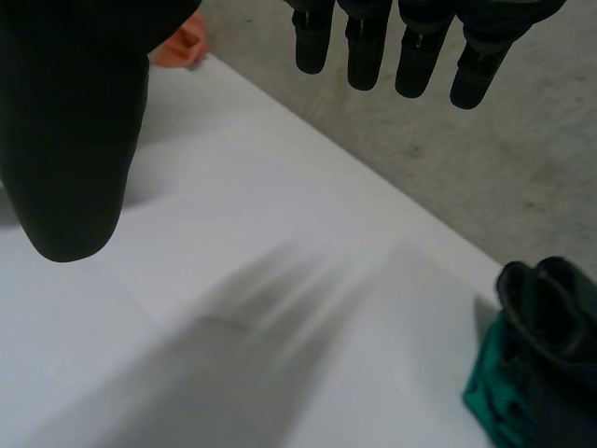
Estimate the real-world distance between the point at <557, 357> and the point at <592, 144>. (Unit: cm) ~42.3cm
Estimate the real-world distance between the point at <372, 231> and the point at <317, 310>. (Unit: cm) ~19.5cm
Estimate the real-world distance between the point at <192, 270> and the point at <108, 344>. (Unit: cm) ~8.2cm
